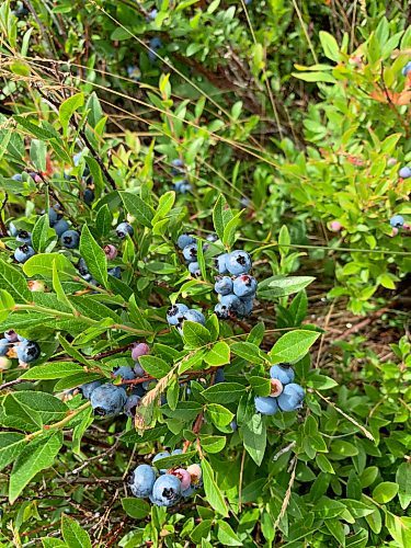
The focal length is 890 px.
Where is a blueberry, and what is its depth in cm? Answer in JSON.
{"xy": [109, 400], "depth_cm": 30.1}
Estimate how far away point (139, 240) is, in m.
0.381
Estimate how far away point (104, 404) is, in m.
0.301
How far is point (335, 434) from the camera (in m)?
0.401
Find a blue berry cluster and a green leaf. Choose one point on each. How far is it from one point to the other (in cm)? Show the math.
Blue berry cluster: at (164, 481), depth ≈ 30.3 cm
Green leaf: at (33, 461), depth ≈ 28.6 cm
Gap across the image ≈ 4.3 cm
Depth gap = 30.3 - 28.6 = 1.7 cm
Total distance = √(gap across the image² + depth gap²) = √(4.3² + 1.7²) = 4.6 cm
